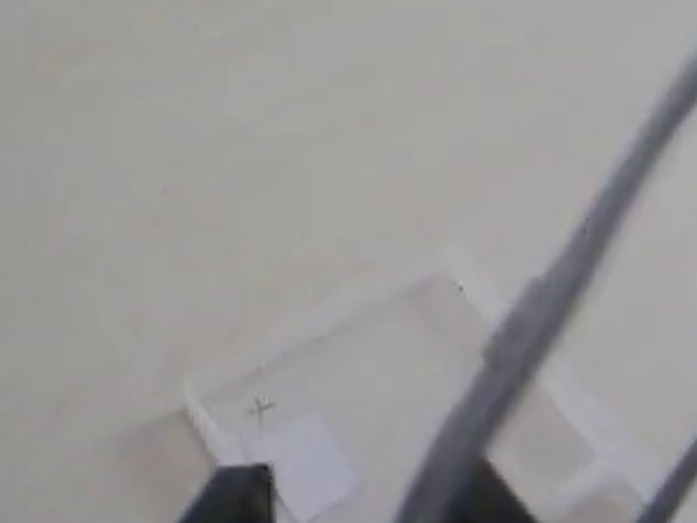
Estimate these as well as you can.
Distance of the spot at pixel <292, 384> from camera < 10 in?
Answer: no
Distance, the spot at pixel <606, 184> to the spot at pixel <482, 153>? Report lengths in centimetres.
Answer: The real-world distance between the spot at pixel <606, 184> and the spot at pixel <482, 153> is approximately 4.8 cm.
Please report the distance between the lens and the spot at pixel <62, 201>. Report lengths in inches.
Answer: From where the picture was taken, the spot at pixel <62, 201> is about 14.9 in away.
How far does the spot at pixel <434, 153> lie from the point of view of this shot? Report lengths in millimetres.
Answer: In camera coordinates, the spot at pixel <434, 153> has a depth of 412 mm.
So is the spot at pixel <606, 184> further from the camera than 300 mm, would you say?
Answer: yes
